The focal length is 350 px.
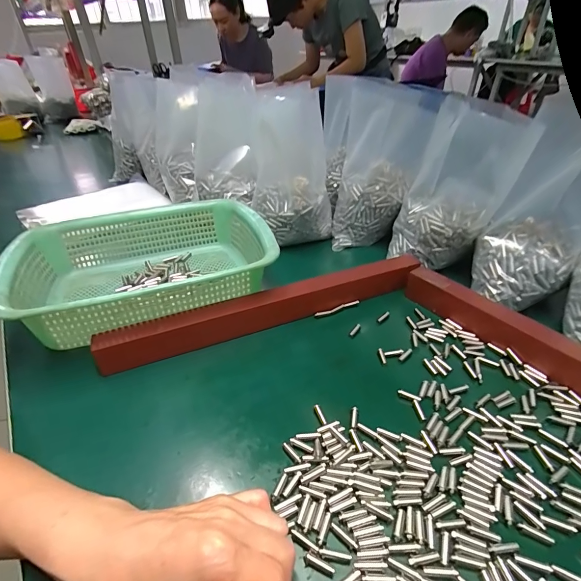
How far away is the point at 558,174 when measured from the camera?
1.224 feet

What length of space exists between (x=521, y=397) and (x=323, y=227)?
361mm

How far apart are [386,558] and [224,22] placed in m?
2.35

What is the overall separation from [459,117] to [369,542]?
0.44 meters

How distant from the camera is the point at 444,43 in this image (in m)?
2.13

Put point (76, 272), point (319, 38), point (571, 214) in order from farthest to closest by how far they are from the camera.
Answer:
point (319, 38)
point (76, 272)
point (571, 214)

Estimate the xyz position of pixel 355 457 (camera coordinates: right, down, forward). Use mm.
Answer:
(52, 135, 278)

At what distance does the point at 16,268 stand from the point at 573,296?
0.60m

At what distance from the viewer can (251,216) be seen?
1.594 ft

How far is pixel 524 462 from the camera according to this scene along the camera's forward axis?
27.5 centimetres

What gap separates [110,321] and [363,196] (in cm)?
38.6

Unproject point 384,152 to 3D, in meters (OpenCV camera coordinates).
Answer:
(0.131, -0.191, 0.490)

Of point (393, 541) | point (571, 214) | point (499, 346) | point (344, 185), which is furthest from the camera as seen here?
point (344, 185)

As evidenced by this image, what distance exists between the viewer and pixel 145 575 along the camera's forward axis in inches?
6.87

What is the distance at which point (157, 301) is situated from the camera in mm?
363

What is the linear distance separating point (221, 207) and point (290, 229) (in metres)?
0.11

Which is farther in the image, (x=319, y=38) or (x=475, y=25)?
(x=475, y=25)

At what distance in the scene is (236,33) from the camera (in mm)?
1989

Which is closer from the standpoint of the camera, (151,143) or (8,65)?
(151,143)

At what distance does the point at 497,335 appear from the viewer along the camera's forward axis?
0.38 metres

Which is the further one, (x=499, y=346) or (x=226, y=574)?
(x=499, y=346)

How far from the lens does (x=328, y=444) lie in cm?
28.8

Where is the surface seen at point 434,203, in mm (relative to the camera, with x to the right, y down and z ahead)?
(189, -113, 462)
